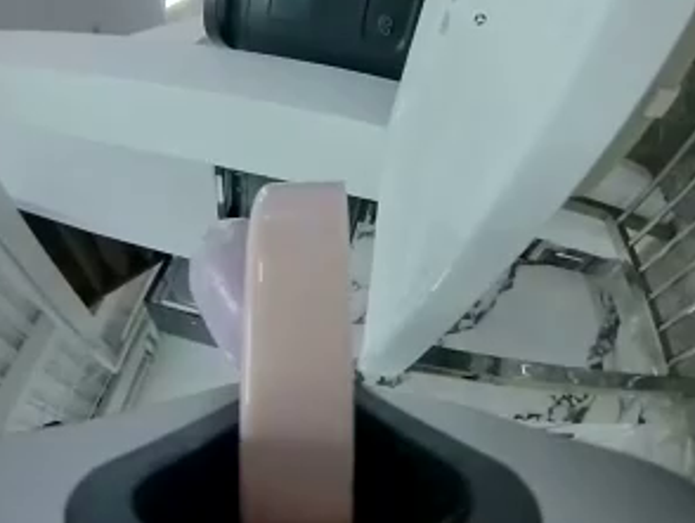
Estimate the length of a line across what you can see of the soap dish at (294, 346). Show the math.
Actual size ≈ 2.7 cm
Edge pixels: (239, 377), (353, 377)
Size in the image = 353 - 239 = 114 px
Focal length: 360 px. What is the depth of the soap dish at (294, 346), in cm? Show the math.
Distance from the camera = focal length × actual size / size in the image = 360 × 2.7 / 114 = 8.5 cm
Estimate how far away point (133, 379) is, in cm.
333.2
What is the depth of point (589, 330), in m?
0.83
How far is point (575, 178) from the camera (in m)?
0.19
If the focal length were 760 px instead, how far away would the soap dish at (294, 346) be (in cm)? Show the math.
Distance from the camera = focal length × actual size / size in the image = 760 × 2.7 / 114 = 18.0 cm
